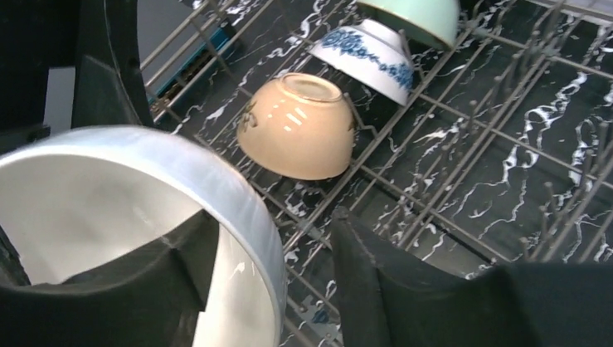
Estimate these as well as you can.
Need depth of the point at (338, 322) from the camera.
around 37.0 cm
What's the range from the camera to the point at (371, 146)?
around 42.8 cm
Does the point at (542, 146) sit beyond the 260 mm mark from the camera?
yes
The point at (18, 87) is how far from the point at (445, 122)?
around 39.2 cm
